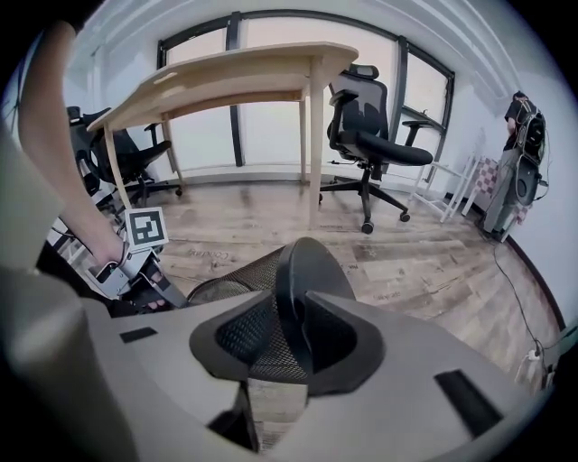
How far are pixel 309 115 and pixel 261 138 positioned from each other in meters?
0.547

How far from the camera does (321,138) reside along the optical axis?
0.456m

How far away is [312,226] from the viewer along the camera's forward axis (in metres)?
0.692

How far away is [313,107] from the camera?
1.285 ft

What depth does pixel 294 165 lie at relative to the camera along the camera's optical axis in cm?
136.5

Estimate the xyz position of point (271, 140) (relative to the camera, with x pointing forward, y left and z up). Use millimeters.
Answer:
(1300, 200, 940)

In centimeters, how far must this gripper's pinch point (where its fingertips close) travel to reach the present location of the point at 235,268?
45.1

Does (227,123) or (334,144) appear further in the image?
(227,123)

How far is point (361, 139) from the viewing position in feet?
1.520

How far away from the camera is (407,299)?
383mm

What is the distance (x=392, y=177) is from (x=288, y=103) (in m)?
1.422

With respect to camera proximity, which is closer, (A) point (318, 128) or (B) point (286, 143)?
(A) point (318, 128)

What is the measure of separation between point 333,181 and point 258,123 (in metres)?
0.987

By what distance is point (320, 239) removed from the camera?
0.632 meters

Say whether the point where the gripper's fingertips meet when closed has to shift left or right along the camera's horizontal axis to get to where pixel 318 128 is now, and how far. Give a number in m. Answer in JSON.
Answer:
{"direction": "right", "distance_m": 0.111}

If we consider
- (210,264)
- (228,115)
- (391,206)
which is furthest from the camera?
(228,115)

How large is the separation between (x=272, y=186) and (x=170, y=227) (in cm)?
80.2

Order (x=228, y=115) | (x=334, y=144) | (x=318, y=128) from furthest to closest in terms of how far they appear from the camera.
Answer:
(x=228, y=115) > (x=334, y=144) > (x=318, y=128)

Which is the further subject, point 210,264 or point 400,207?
point 400,207

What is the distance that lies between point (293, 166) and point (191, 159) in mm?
1256

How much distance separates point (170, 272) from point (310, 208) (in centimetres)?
68.6

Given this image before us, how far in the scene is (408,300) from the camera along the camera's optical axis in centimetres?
37.8

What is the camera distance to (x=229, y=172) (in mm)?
1191

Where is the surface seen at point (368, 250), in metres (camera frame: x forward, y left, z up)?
(0.579, -0.360, -0.101)

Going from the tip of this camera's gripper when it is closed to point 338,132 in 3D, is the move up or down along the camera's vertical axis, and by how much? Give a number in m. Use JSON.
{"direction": "up", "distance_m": 0.582}

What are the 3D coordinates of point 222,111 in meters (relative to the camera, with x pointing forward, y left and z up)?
(1.081, 0.707, 1.228)

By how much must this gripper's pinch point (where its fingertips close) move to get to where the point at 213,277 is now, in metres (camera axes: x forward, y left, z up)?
(0.352, 0.281, -0.131)
